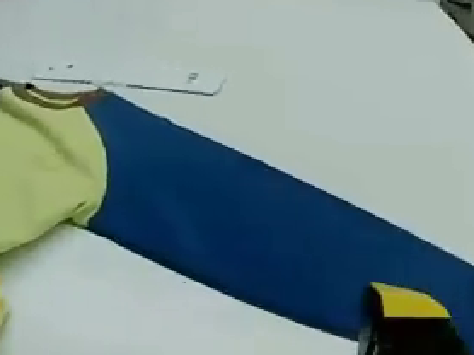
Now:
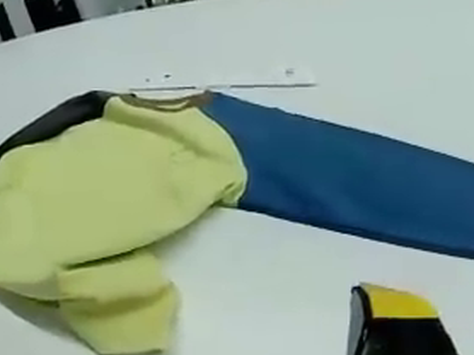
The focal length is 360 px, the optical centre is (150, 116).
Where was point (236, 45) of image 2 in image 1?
[152, 39]
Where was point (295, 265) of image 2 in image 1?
[126, 304]
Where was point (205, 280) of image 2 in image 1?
[35, 302]
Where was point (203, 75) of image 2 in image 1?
[106, 70]
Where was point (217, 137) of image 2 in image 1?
[89, 144]
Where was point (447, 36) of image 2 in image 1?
[384, 55]
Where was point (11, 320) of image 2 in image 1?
out of view
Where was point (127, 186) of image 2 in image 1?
out of view
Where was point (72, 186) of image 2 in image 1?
out of view
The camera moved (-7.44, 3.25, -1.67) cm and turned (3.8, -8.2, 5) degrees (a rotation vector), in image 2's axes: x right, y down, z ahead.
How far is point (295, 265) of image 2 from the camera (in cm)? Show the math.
In image 1: (126, 304)
Lens distortion: too large to triangulate
Depth ≈ 21.7 cm
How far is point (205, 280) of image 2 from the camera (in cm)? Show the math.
In image 1: (35, 302)
Lens distortion: too large to triangulate
Depth ≈ 23.1 cm
